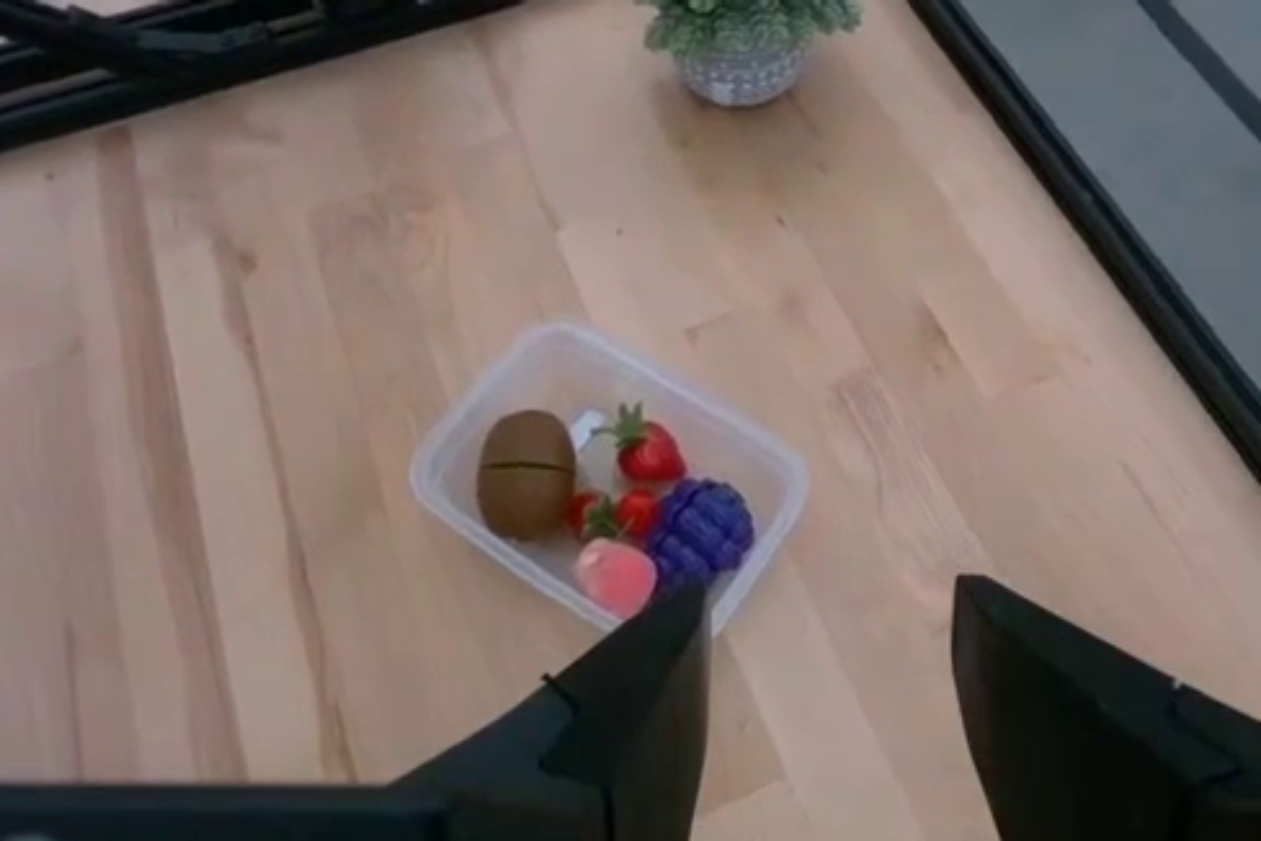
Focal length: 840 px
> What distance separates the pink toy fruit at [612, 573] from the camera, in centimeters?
38.2 cm
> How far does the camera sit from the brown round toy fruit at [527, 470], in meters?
0.403 m
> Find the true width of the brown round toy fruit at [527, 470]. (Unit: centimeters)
4.7 cm
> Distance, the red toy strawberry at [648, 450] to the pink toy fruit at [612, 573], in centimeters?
7.6 cm
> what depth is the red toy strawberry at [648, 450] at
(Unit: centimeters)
43.0 cm
